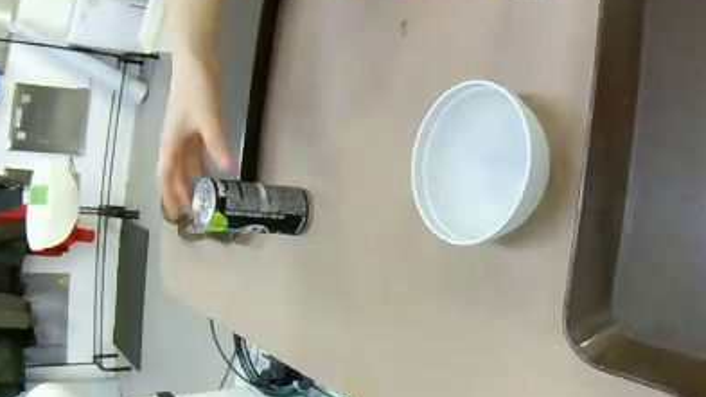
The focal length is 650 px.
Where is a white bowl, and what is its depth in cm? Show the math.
Location: (480, 171)
Edges: (480, 81), (480, 241)
Span in pixels = 241 − 81 = 160 px
Physical span ≈ 11.2 cm
Distance = focal length × physical span / span in pixels = 650 × 11.2 / 160 = 45.5 cm
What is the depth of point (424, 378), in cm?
53.8
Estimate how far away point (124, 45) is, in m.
3.893
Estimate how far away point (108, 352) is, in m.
4.356
